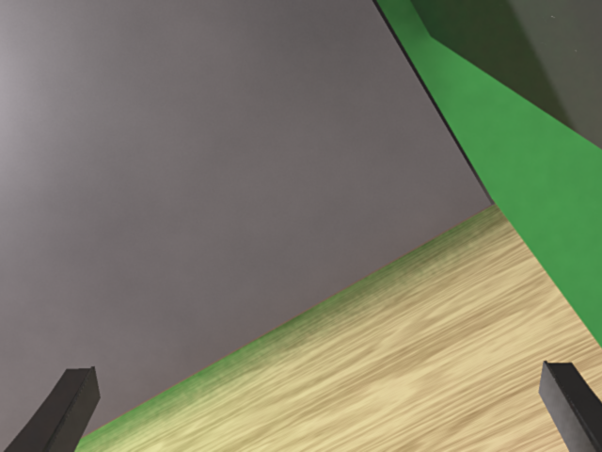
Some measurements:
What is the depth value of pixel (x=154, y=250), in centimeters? Around 36.0 centimeters.
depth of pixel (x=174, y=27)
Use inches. Maybe 12.2 inches.
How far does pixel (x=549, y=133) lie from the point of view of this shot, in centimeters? 94.3 centimeters, roughly.
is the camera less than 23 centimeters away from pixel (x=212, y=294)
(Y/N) N.
